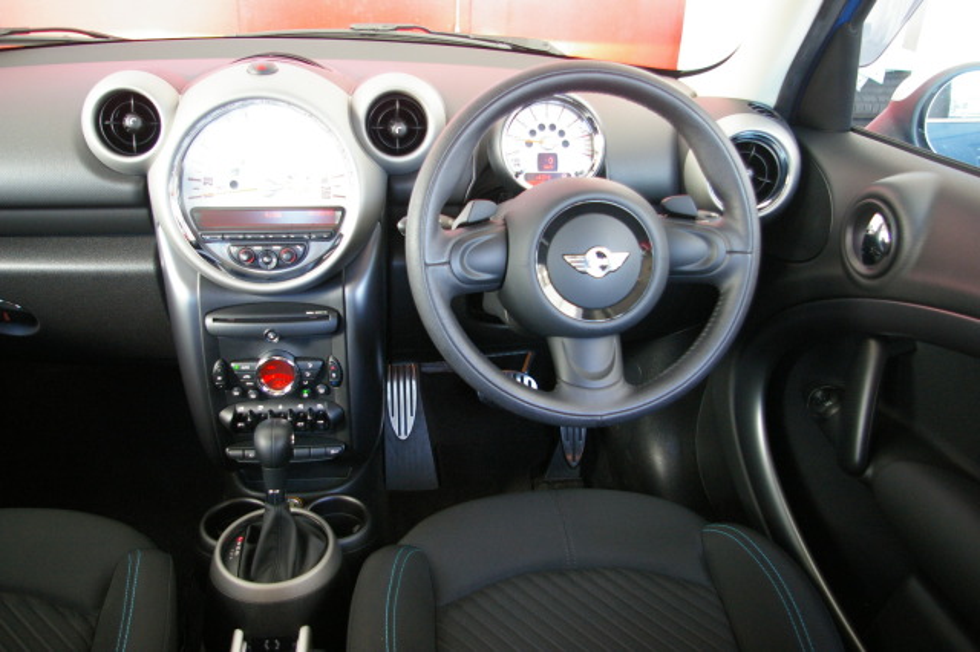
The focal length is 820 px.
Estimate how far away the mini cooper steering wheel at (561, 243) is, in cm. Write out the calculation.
Edges: (581, 60), (581, 427)
Actual size: about 38.2 cm
Size in pixels = 427 - 60 = 367 px
Depth = focal length * actual size / size in pixels = 820 * 38.2 / 367 = 85.4 cm
